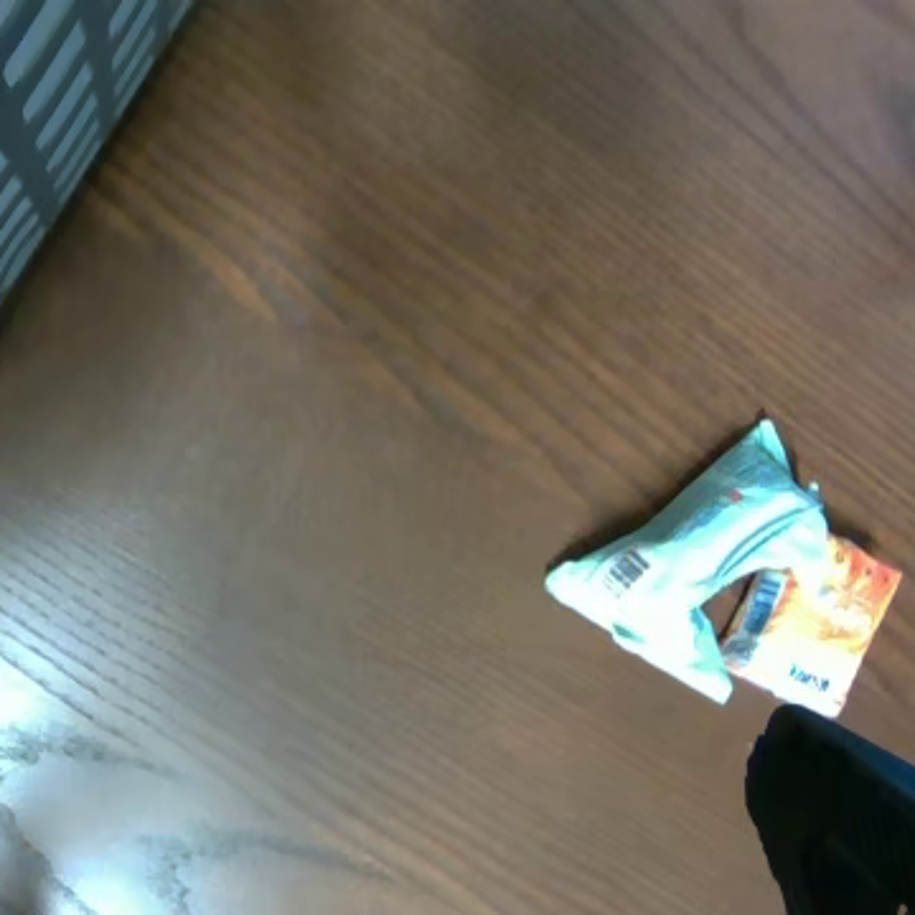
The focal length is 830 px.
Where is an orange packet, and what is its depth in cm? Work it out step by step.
Pixel: (809, 613)
Edge pixels: (774, 692), (842, 542)
Size in pixels = √((842 - 774)² + (692 - 542)²) = 165 px
Real size ≈ 7.4 cm
Distance from the camera = focal length × real size / size in pixels = 830 × 7.4 / 165 = 37.2 cm
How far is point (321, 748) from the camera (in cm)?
35.5
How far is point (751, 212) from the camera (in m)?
0.384
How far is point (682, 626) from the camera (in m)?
0.333
